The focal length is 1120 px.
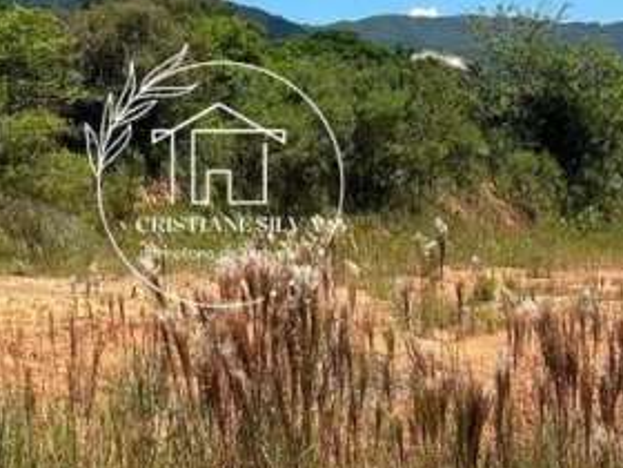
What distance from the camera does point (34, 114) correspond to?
55.4ft

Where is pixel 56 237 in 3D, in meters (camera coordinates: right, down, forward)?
(-3.31, 0.05, 14.42)

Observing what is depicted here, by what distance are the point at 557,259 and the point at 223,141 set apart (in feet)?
17.0

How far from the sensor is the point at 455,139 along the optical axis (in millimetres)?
22619

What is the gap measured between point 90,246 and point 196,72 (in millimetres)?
5823

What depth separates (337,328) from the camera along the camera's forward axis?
247cm

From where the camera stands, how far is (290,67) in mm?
23313

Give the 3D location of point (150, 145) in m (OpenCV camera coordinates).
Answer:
(-2.62, -1.43, 18.12)

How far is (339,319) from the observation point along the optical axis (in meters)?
2.44

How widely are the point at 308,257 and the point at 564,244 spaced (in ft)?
58.2

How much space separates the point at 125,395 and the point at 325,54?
24.5m

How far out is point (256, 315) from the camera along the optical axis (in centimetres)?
217

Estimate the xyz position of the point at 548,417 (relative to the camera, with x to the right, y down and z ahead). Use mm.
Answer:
(587, 456, 2900)

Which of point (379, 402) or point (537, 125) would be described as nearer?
point (379, 402)

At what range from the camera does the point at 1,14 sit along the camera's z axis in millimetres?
25268

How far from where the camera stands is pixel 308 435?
220cm

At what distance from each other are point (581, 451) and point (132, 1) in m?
21.2

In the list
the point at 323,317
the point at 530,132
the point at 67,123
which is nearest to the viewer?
the point at 323,317

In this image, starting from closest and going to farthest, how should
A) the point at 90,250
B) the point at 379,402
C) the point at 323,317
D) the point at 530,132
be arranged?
1. the point at 323,317
2. the point at 379,402
3. the point at 90,250
4. the point at 530,132

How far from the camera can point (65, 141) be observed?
63.9 ft

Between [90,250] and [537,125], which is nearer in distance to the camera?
[90,250]

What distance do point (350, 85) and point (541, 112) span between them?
23.1 ft
